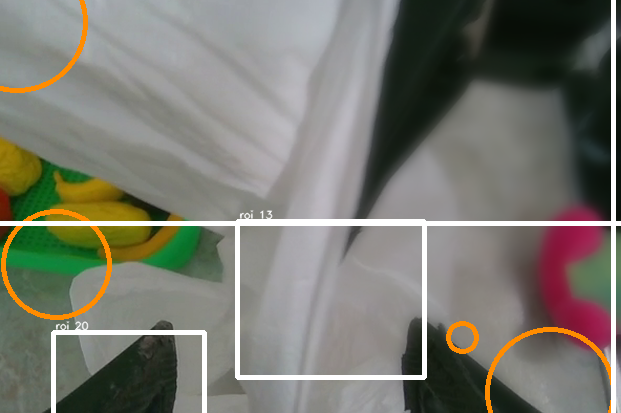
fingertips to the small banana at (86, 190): 42.7 cm
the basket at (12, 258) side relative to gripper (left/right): left
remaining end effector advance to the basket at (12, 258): 22.6 cm
